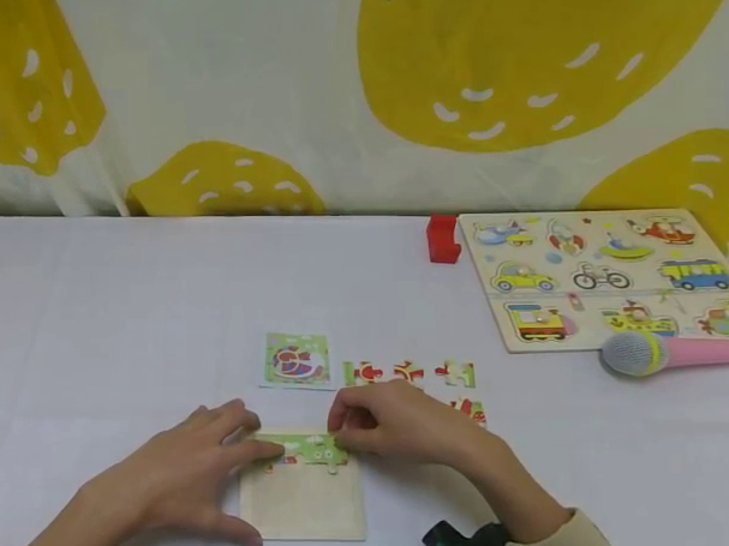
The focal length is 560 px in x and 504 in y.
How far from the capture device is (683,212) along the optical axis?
0.820 meters

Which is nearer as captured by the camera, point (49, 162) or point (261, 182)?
point (49, 162)

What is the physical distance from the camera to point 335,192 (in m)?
0.732

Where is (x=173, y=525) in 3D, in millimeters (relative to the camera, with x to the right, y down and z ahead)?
(-144, 215, 405)

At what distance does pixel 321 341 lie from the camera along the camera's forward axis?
0.606 metres

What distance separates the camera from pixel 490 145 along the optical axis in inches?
27.57

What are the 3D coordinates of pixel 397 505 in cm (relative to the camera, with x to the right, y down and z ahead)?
(2.8, 23.0, 51.0)

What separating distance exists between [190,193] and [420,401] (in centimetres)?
41.9

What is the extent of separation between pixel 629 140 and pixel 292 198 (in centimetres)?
39.0

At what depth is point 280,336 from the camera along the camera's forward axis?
608mm

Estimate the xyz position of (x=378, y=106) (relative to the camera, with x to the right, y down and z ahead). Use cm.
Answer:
(1.2, -20.0, 63.3)

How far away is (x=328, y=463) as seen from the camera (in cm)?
52.5

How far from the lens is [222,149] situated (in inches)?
25.61

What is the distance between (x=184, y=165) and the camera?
2.170ft

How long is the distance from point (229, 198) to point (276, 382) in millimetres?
289

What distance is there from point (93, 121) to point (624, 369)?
62.0 cm

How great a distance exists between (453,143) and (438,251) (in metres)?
0.141

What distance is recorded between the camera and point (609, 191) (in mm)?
791

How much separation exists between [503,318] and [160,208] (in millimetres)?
444
